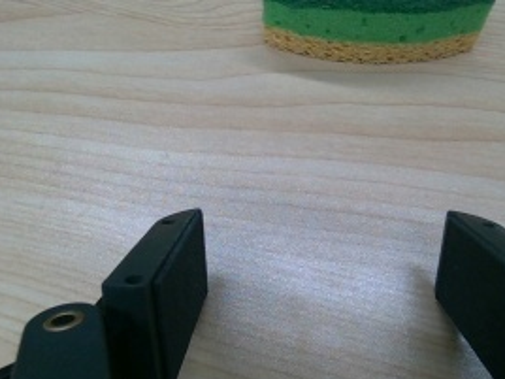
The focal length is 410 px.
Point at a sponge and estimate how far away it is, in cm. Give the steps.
Position in the image: (375, 27)
Endpoints: (264, 32), (479, 32)
Apparent size = 479 - 264 = 215 px
True size ~ 7.8 cm
Depth = focal length * true size / apparent size = 410 * 7.8 / 215 = 14.9 cm
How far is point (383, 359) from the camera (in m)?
0.102
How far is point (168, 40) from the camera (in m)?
0.157
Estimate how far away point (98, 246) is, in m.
0.116
